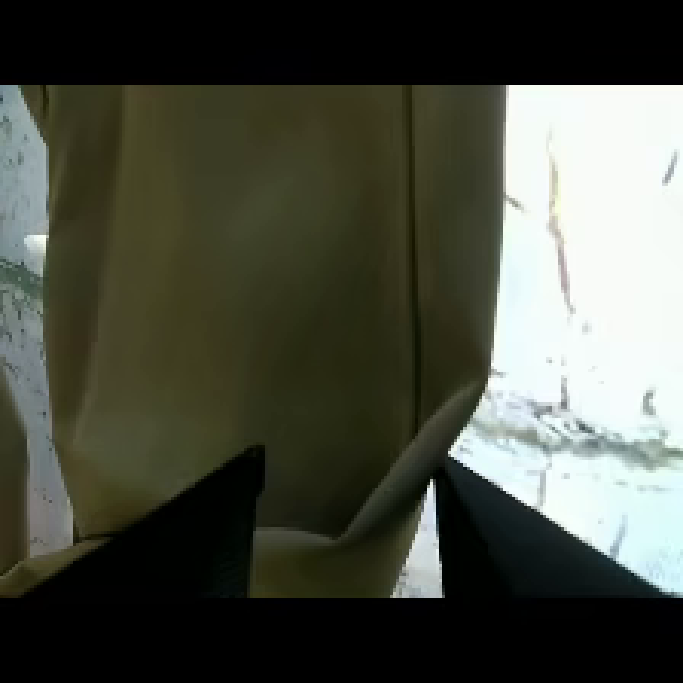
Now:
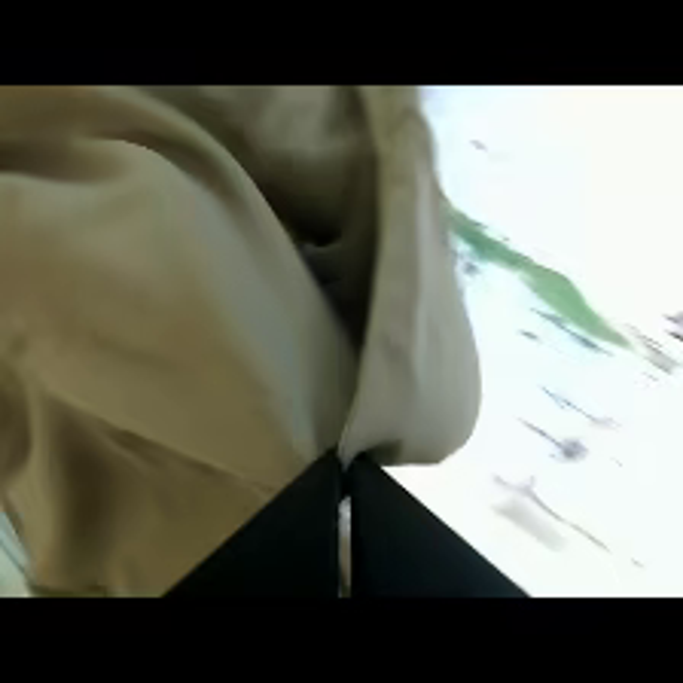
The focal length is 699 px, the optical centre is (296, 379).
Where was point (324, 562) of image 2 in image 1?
on the gripper
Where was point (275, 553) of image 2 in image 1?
on the gripper
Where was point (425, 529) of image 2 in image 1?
on the gripper
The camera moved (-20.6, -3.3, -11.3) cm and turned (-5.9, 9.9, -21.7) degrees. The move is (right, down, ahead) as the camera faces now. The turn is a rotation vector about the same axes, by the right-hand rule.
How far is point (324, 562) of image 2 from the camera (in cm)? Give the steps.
Same point in image 1: it moves with the camera, so can't triangulate
Depth ≈ 11.4 cm
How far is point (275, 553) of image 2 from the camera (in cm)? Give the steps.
Same point in image 1: it moves with the camera, so can't triangulate
Depth ≈ 11.5 cm
